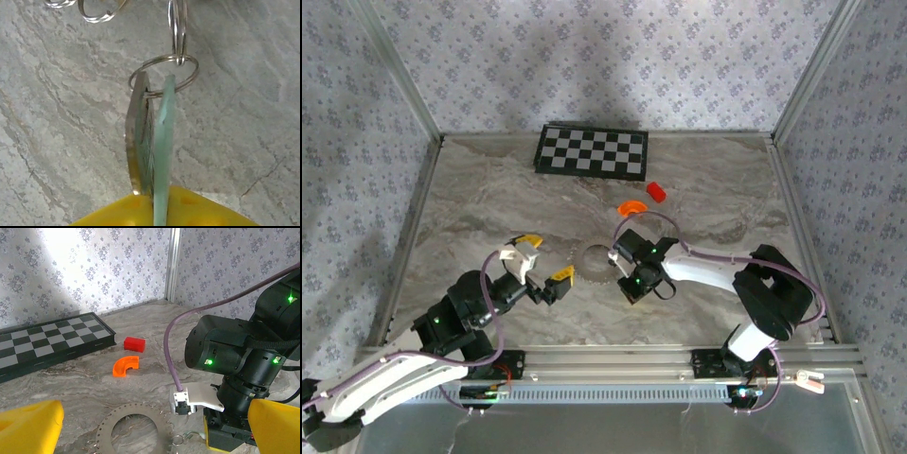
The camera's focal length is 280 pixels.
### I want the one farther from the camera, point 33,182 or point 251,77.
point 33,182

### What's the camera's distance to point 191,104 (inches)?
about 3.6 in

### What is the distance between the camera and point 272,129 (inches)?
about 3.5 in

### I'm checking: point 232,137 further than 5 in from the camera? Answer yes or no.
no

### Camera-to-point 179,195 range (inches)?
about 3.4 in

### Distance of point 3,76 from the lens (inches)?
about 4.2 in

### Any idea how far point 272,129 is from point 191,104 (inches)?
about 1.1 in

